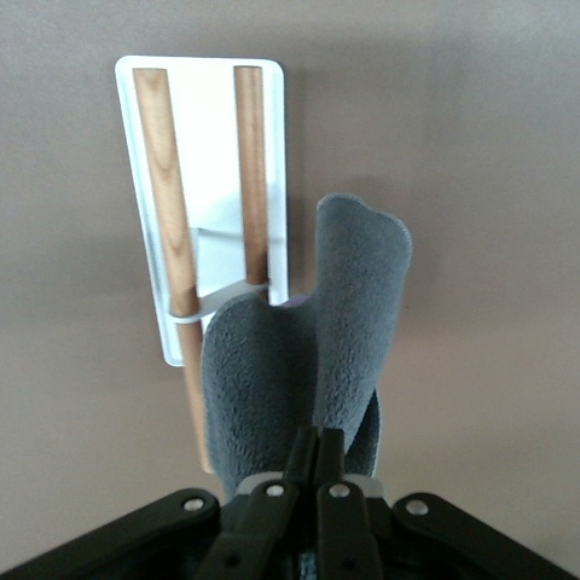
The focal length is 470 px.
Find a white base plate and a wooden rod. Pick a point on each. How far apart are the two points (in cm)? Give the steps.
White base plate: pixel (201, 81), depth ≈ 31.0 cm
Wooden rod: pixel (249, 83), depth ≈ 22.7 cm
Offset in the image plane ≈ 6.4 cm
Depth offset = 31.0 - 22.7 = 8.3 cm
Total distance = √(offset in the image plane² + depth offset²) = √(6.4² + 8.3²) = 10.5 cm
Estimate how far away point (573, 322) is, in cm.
49.6
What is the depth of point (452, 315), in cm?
45.6
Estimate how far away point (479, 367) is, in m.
0.497
